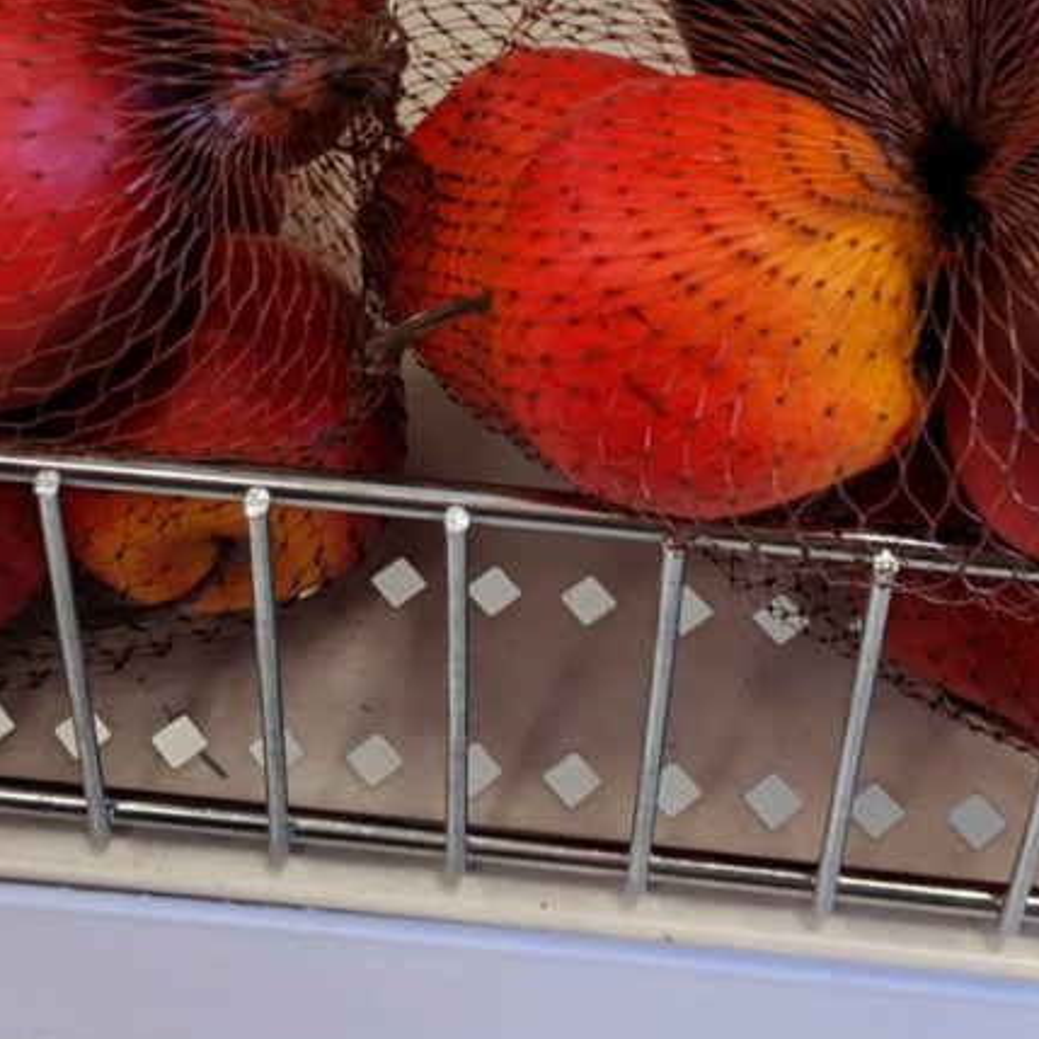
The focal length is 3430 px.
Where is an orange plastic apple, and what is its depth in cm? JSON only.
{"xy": [710, 299], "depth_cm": 41.7}
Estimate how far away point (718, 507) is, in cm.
42.5
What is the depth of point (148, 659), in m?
0.508
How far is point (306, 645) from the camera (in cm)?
51.2
